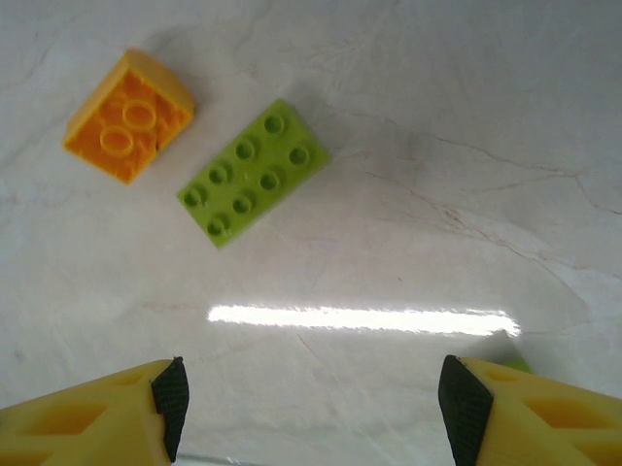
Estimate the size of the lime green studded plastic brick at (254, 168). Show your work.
Physical span ≈ 6.3 cm
Opposite edges: (194, 218), (305, 128)
Apparent span = √((305 − 194)² + (218 − 128)²) = 143 px
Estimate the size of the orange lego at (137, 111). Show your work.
Physical span ≈ 5.3 cm
Opposite edges: (94, 164), (170, 71)
Apparent span = √((170 − 94)² + (164 − 71)²) = 120 px
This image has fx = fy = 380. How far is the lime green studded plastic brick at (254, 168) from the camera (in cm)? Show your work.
Depth = focal length × physical span ÷ apparent span = 380 × 6.3 ÷ 143 = 16.7 cm
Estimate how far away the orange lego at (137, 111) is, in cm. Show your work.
Depth = focal length × physical span ÷ apparent span = 380 × 5.3 ÷ 120 = 16.8 cm
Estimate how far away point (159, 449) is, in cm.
7.7
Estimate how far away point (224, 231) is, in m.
0.164
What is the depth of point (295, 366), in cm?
19.6
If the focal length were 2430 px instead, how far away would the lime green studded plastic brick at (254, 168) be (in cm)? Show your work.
Depth = focal length × physical span ÷ apparent span = 2430 × 6.3 ÷ 143 = 107.1 cm
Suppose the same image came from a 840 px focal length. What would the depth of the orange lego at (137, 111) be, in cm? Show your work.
Depth = focal length × physical span ÷ apparent span = 840 × 5.3 ÷ 120 = 37.1 cm
